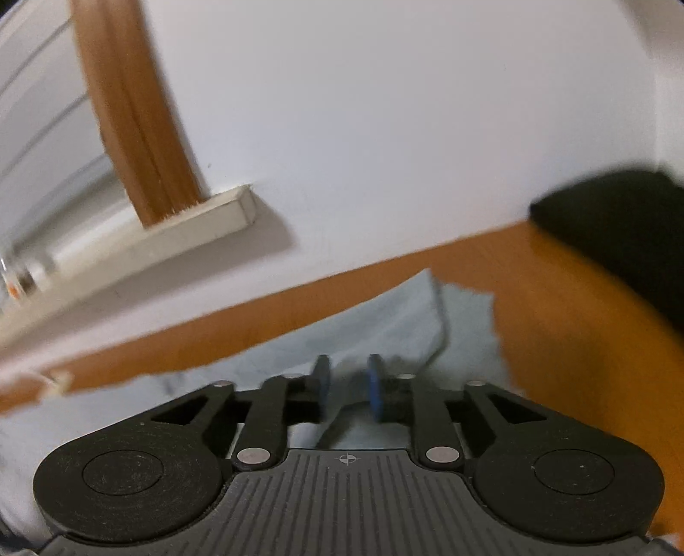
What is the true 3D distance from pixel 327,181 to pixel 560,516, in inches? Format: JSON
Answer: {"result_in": 11.0}
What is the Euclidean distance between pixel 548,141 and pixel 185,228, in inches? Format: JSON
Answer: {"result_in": 14.6}
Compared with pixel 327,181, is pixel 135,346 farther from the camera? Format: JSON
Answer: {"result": true}
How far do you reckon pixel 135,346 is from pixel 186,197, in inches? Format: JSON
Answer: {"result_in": 8.9}
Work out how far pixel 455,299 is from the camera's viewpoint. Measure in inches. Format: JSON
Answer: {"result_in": 10.1}
